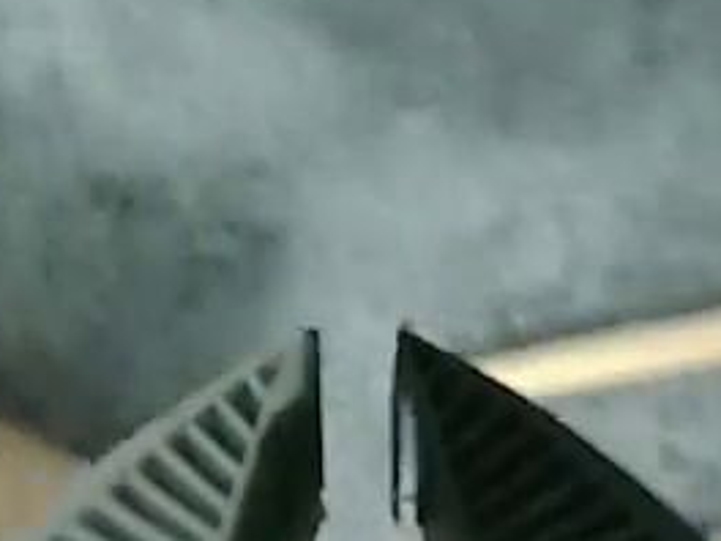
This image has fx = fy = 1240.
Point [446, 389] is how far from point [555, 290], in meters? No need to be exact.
0.04 m
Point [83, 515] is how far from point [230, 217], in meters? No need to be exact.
0.06 m
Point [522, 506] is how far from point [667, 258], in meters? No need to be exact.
0.06 m
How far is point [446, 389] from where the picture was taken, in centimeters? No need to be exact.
12 cm
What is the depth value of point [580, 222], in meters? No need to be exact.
0.15 m
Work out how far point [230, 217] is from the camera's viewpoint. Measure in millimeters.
153 mm
